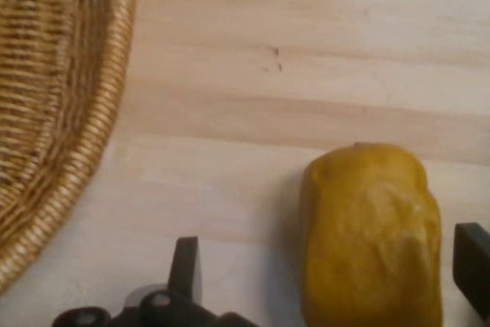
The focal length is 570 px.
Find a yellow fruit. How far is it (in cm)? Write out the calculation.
Location: (371, 214)
Edges: (305, 242), (439, 239)
Span in pixels = sqrt((439 - 305)**2 + (242 - 239)**2) = 134 px
Real span ~ 4.4 cm
Distance from the camera = focal length * real span / span in pixels = 570 * 4.4 / 134 = 18.7 cm
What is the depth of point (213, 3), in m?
0.288
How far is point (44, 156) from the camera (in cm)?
27.1
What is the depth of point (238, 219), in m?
0.265
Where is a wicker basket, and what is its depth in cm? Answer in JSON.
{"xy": [22, 29], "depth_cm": 28.7}
